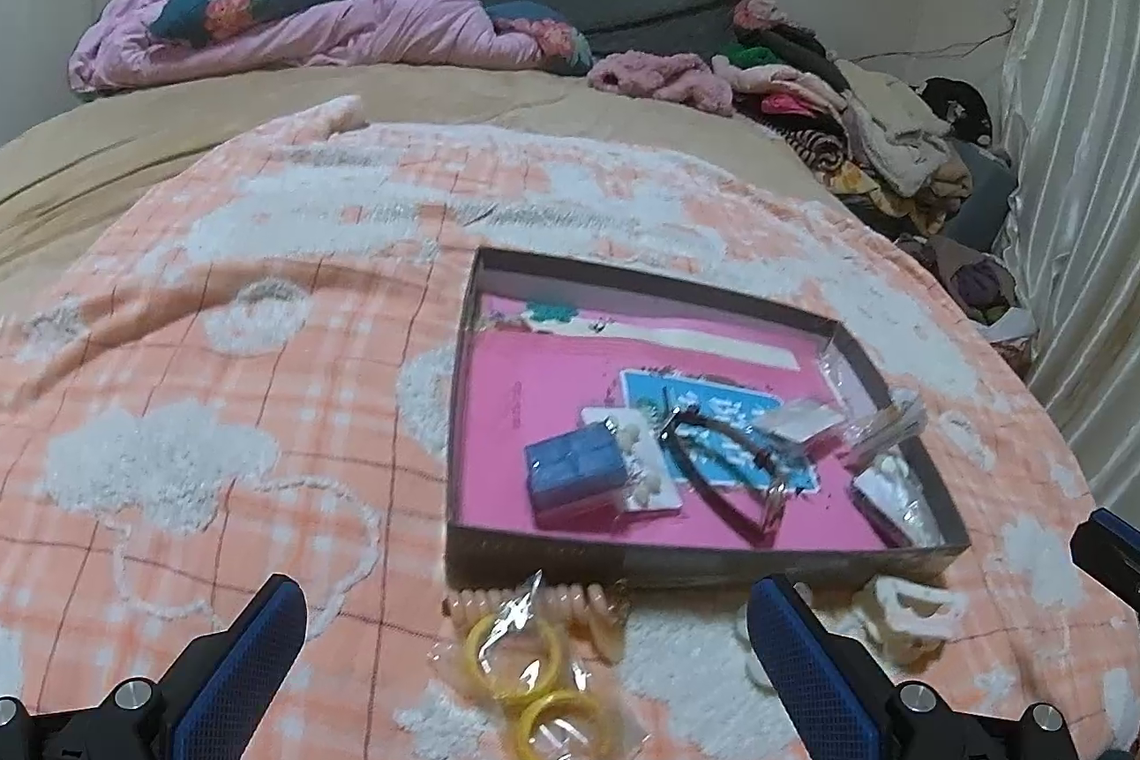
Operator: Give the depth of the peach blanket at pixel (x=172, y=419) relative to the camera. (in meters)
Robot: 0.254 meters.
Operator: Find the true width of the small blue box at pixel (x=575, y=472). (in meters)
Robot: 0.044 meters.
Operator: Work out how far the peach blanket is from the flat box at pixel (x=701, y=560). (in meters)
Robot: 0.277 meters.
